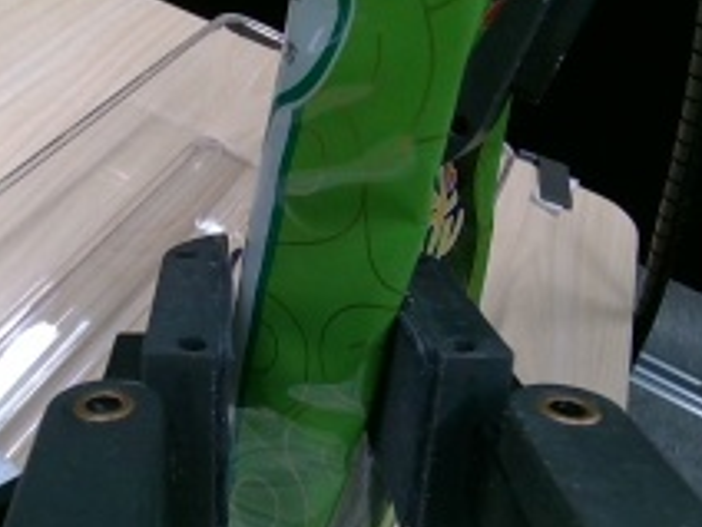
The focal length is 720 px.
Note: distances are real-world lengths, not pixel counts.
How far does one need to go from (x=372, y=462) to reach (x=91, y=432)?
0.045 m

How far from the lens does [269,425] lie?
0.095 meters

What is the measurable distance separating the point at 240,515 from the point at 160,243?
0.855 feet

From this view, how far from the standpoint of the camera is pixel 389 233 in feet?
0.284

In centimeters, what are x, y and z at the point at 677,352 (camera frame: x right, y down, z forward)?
(55.7, 15.8, 132.9)

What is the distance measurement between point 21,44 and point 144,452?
422mm

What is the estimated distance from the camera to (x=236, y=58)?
43.8 centimetres

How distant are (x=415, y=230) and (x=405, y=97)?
0.051ft

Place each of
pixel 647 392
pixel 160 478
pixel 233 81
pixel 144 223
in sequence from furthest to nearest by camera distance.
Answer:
pixel 647 392 > pixel 233 81 > pixel 144 223 > pixel 160 478

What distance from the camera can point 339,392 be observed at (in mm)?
93

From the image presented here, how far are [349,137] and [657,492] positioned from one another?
4.7 cm

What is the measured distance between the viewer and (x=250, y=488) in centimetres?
9.7

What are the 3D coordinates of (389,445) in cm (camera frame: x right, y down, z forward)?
(0.5, 2.4, 9.4)

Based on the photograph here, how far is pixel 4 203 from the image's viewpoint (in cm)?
32.8

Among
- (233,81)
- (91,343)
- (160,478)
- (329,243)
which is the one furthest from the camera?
(233,81)

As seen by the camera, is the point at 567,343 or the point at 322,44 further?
the point at 567,343

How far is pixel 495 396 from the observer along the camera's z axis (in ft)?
0.278

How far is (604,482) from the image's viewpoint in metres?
0.067

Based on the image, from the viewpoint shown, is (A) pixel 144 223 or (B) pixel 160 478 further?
(A) pixel 144 223

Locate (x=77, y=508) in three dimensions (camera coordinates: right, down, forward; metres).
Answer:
(-0.023, 0.021, 0.057)

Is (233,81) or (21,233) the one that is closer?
(21,233)

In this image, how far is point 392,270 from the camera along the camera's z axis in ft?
0.289

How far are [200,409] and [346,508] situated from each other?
0.032 meters
